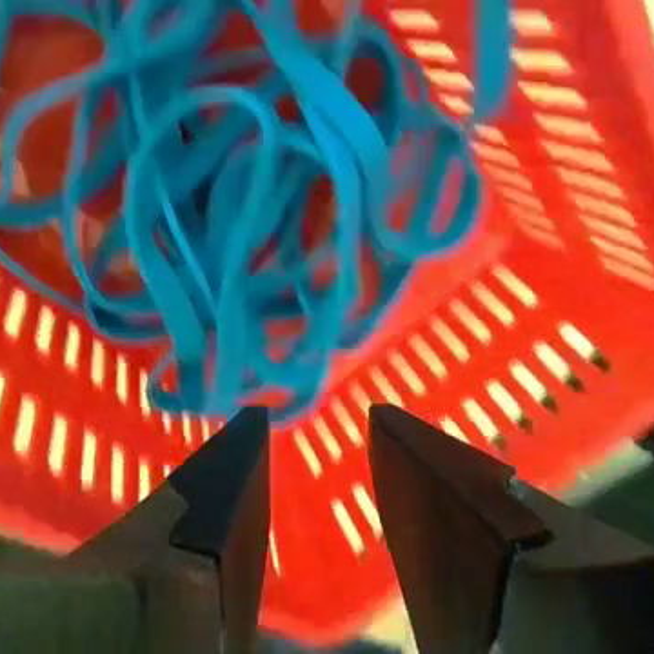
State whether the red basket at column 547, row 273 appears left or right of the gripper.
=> Right.
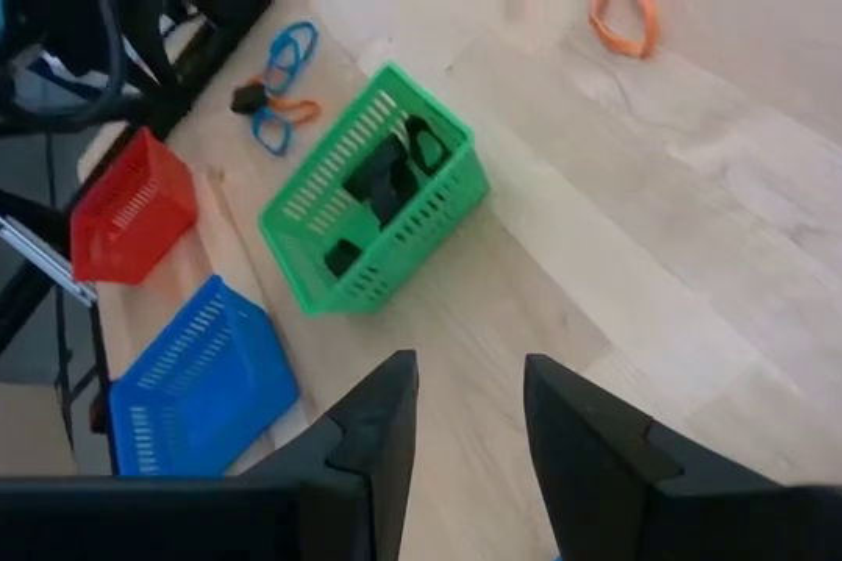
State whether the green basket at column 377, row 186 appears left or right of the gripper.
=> Left.
